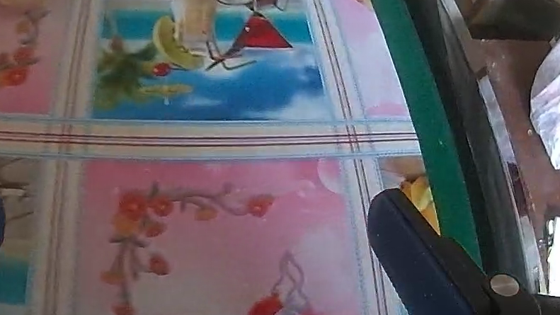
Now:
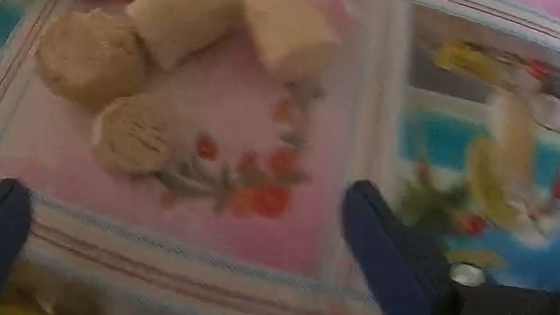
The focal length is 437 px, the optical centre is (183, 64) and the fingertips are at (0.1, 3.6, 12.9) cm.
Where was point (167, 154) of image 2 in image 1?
out of view
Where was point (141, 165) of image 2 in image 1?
out of view
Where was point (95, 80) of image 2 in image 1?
out of view
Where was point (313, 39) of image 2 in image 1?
out of view
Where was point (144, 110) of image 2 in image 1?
out of view
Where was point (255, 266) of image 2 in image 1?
[10, 114]
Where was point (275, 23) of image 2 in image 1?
out of view
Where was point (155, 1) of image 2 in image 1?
out of view
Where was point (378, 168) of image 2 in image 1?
[83, 46]
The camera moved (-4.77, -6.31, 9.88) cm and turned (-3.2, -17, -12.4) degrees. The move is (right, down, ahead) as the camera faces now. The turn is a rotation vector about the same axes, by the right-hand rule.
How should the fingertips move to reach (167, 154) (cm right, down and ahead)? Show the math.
Match in image 1: out of view, so can't triangulate
Depth by eye ≈ 14.8 cm
Right of the camera = (x − centre x) × depth ÷ focal length = (167 − 183) × 14.8 ÷ 437 = -0.5 cm
Down from the camera = (y − centre y) × depth ÷ focal length = (154 − 64) × 14.8 ÷ 437 = 3.0 cm
From the fingertips = (right, down, depth) − fingertips = (-0.5, 3.0, 14.8) − (0.1, 3.6, 12.9) = (-0.6, -0.6, 1.9) cm
Would the fingertips close on that exact spot? no
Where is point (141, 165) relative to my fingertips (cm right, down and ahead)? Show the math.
Match in image 1: out of view, so can't triangulate
Depth by eye ≈ 12.9 cm
Right of the camera = (x − centre x) × depth ÷ focal length = (141 − 183) × 12.9 ÷ 437 = -1.2 cm
Down from the camera = (y − centre y) × depth ÷ focal length = (165 − 64) × 12.9 ÷ 437 = 3.0 cm
From the fingertips = (right, down, depth) − fingertips = (-1.2, 3.0, 12.9) − (0.1, 3.6, 12.9) = (-1.3, -0.6, 0.0) cm
Would the fingertips close on that exact spot? yes
